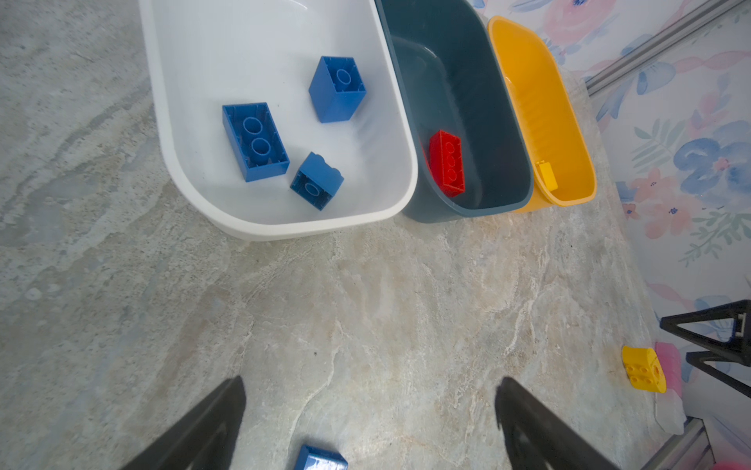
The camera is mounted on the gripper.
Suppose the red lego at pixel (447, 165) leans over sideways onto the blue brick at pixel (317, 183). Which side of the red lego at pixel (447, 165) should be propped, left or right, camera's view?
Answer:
left
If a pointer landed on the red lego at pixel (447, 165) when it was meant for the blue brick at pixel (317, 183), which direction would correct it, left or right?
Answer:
left
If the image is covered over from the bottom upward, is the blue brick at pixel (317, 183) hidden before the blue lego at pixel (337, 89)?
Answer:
yes
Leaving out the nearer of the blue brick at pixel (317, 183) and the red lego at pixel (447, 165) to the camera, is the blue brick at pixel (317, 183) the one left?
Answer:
no
